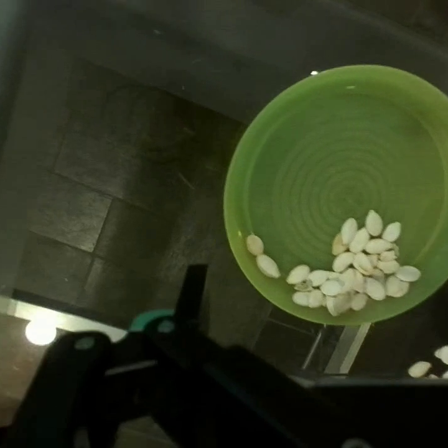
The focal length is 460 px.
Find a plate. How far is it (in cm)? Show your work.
Location: (339, 156)
Opposite edges: (279, 307), (429, 83)
Size in pixels = sqrt((429 - 279)^2 + (307 - 83)^2) = 270 px
Real size: about 18.9 cm
Depth = focal length * real size / size in pixels = 460 * 18.9 / 270 = 32.2 cm
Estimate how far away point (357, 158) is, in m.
0.33
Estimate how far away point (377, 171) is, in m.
0.34
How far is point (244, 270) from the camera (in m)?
0.34
